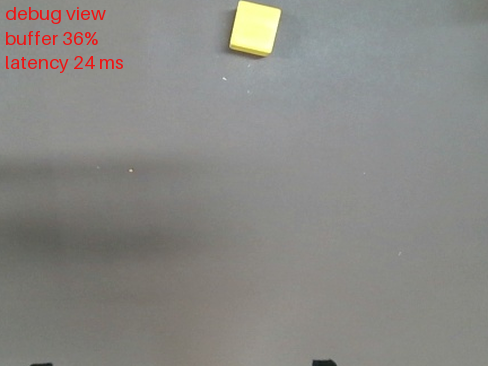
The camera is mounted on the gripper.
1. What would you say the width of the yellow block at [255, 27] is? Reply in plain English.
The yellow block at [255, 27]: about 5.3 cm.
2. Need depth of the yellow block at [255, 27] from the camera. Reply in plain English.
It's roughly 50.8 cm from the lens.
